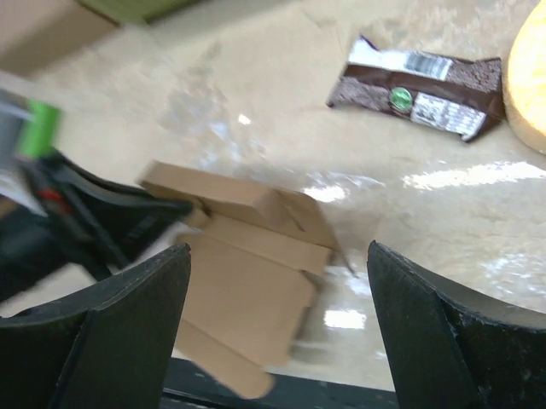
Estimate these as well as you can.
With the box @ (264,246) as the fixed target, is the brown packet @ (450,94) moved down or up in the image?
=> down
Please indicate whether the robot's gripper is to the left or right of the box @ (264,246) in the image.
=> right
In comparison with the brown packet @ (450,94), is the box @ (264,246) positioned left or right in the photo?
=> left
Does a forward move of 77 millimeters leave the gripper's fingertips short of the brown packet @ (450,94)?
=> yes
